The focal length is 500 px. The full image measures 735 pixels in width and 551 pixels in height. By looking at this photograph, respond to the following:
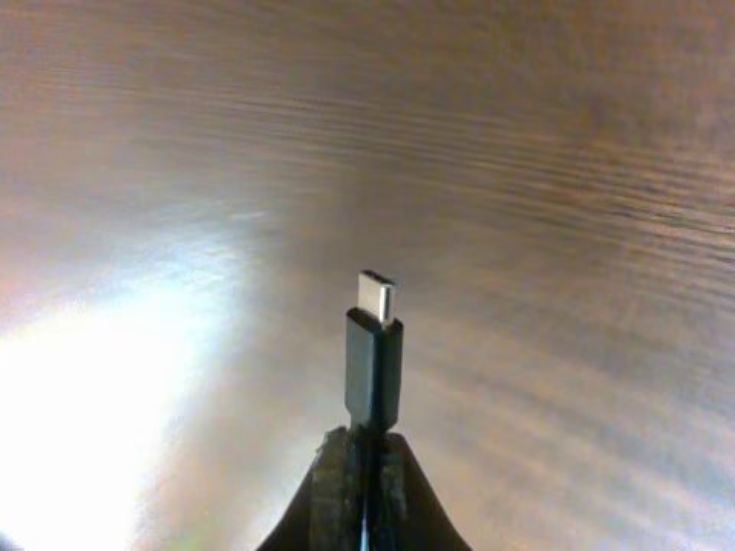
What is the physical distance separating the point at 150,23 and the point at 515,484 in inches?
5.30

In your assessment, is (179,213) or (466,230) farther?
(179,213)

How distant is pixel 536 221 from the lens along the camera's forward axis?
8.8cm

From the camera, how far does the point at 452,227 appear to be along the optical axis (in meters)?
0.097

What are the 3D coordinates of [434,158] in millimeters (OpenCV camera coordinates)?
(13, -22, 93)

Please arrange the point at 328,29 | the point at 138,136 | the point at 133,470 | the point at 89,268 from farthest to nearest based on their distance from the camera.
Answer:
the point at 133,470
the point at 89,268
the point at 138,136
the point at 328,29

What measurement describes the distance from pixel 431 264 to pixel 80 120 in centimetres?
10.8

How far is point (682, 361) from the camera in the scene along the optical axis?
0.085 m

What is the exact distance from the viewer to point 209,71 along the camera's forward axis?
0.111m

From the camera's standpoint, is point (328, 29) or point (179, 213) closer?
point (328, 29)

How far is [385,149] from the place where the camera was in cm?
9.7

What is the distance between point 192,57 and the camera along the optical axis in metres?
0.112

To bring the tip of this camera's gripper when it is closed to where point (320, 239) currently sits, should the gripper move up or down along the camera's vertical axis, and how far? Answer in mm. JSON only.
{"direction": "up", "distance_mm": 43}

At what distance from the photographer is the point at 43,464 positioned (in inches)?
9.99

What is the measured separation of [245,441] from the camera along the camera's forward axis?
0.519 feet

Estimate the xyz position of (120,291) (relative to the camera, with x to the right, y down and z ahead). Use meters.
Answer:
(-0.079, 0.005, 0.161)

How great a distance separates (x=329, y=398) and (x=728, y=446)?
0.086 m

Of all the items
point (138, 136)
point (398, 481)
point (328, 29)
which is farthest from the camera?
point (138, 136)

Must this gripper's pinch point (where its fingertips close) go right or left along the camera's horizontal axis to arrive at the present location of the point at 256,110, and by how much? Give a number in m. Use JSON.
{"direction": "left", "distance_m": 0.026}

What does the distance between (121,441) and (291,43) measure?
0.571ft

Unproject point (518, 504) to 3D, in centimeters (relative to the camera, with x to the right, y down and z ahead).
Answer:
(3.5, 5.3, 11.5)

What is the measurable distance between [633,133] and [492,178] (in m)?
0.023

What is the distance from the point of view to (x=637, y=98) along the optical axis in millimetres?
74

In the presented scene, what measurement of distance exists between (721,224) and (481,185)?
38 mm

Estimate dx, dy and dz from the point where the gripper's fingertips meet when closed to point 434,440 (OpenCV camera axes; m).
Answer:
(0.015, 0.005, 0.024)

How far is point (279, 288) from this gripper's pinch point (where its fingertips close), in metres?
0.049

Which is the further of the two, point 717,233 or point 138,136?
point 138,136
